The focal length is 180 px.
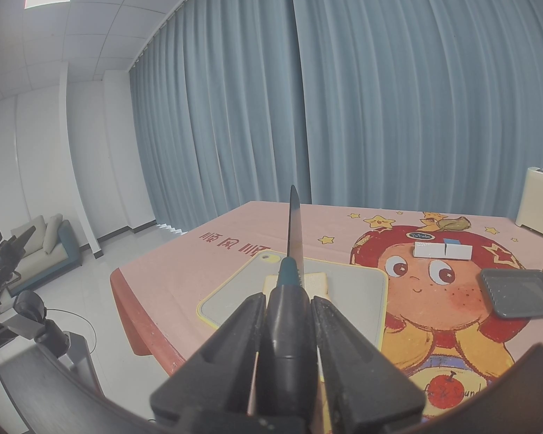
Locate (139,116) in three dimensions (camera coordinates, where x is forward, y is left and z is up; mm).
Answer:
(2302, 2131, 1539)

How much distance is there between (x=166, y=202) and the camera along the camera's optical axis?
2.58m

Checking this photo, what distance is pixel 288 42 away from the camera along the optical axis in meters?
0.82

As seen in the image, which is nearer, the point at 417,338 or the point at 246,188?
the point at 417,338

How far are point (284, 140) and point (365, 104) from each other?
1.795 feet

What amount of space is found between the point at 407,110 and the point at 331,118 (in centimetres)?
43.3

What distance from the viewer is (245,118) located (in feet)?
4.11

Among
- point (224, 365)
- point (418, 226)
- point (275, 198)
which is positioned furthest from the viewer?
point (275, 198)

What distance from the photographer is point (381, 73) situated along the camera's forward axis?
26.19 inches

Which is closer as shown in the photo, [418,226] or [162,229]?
[418,226]

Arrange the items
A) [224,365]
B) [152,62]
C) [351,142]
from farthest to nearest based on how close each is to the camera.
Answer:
[152,62] > [351,142] > [224,365]

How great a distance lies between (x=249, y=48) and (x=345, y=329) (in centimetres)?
157.8

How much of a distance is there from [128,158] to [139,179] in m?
0.41

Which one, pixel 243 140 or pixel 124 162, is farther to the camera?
pixel 124 162

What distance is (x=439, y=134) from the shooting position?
633mm

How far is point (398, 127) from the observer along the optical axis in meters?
0.75

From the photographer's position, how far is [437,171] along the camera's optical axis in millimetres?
703

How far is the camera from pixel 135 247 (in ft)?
7.76

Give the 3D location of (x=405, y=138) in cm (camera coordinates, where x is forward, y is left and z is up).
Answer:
(75.6, -70.5, 41.3)

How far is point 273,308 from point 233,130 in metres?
1.54

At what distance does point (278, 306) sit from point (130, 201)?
3.64m

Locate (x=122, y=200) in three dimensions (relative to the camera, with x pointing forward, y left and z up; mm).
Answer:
(2666, 2563, 233)

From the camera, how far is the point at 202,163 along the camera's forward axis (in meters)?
1.76
